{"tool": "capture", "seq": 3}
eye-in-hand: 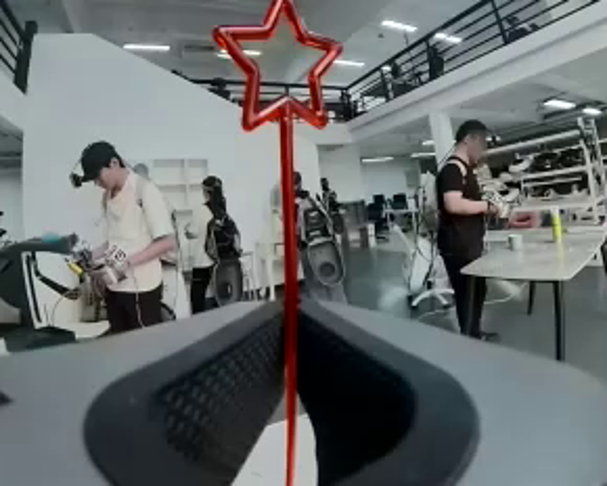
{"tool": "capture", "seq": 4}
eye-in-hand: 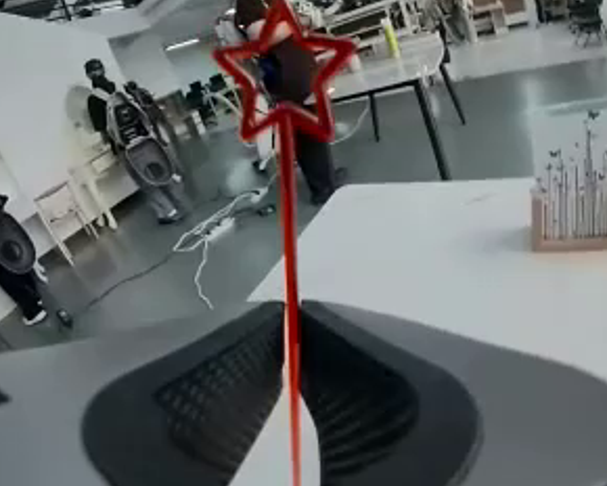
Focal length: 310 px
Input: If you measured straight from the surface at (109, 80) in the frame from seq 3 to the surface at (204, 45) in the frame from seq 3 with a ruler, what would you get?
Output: The vector from the surface at (109, 80) in the frame from seq 3 to the surface at (204, 45) in the frame from seq 3 has a length of 4.4 meters.
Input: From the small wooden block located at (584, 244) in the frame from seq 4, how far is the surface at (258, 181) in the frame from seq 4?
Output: Taking depth into account, the small wooden block located at (584, 244) in the frame from seq 4 and the surface at (258, 181) in the frame from seq 4 are 2.6 meters apart.
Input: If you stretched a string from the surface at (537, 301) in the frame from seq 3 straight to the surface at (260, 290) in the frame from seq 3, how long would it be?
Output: The straight-line distance between the surface at (537, 301) in the frame from seq 3 and the surface at (260, 290) in the frame from seq 3 is 3.1 meters.
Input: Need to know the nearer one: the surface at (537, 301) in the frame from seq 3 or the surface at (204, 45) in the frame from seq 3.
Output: Of the surface at (537, 301) in the frame from seq 3 and the surface at (204, 45) in the frame from seq 3, the lower depth value goes to the surface at (537, 301) in the frame from seq 3.
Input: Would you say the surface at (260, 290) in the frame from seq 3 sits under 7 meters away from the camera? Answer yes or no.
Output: yes
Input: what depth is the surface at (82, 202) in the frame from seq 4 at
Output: Along the camera's viewing axis, the surface at (82, 202) in the frame from seq 4 is 2.9 meters out.
